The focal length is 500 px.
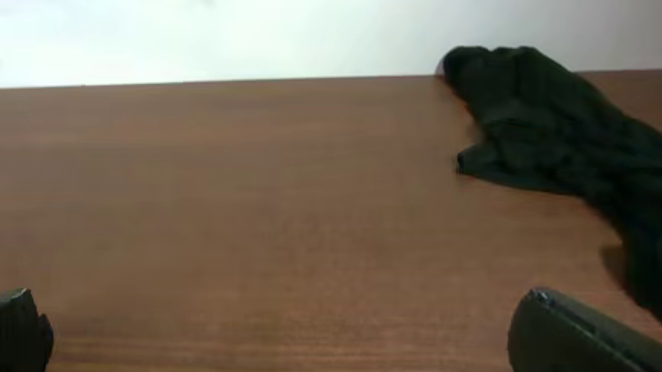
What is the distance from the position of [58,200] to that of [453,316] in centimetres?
32.5

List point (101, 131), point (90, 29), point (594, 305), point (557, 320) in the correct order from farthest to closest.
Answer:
point (90, 29)
point (101, 131)
point (594, 305)
point (557, 320)

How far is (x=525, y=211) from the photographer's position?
0.41 metres

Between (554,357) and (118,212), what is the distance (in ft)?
1.20

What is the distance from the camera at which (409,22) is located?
58.8cm

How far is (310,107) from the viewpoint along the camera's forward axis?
21.64 inches

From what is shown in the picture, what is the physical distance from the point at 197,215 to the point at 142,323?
111 mm

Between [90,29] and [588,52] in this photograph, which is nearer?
[90,29]

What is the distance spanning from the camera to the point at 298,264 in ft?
1.14

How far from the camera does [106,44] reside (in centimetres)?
56.5

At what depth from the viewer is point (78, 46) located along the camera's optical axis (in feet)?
1.84

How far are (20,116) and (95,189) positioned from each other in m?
0.20

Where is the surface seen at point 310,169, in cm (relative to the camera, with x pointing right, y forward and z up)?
(-2.0, 44.5, 1.4)

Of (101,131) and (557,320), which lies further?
(101,131)

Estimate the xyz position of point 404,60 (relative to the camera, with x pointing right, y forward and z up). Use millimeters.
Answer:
(87, 613, 151)

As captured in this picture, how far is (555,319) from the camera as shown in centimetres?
8.5

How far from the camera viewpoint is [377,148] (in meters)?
0.48

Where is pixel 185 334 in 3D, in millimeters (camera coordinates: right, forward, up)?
(-89, 291, -91)

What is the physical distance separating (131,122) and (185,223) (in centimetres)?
19.3

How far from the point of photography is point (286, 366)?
0.909 ft

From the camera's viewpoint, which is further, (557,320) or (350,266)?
(350,266)

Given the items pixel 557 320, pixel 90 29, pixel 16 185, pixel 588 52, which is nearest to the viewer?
pixel 557 320

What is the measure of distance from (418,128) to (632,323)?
0.854 ft
